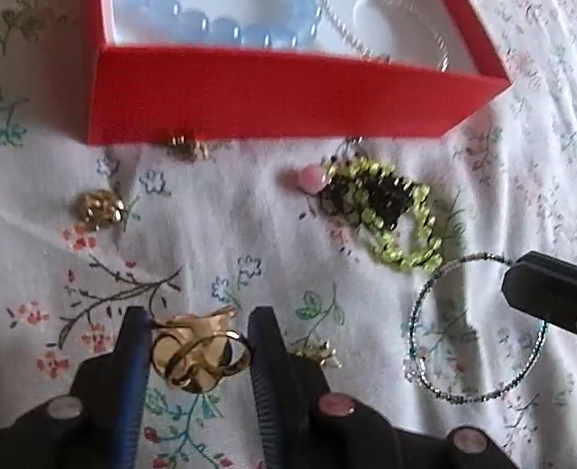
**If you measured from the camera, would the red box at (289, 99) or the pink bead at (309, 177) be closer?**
the red box

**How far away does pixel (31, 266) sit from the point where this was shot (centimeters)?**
12.8 cm

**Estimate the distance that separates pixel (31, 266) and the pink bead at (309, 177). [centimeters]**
11.2 cm

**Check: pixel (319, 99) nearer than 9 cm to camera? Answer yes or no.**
no

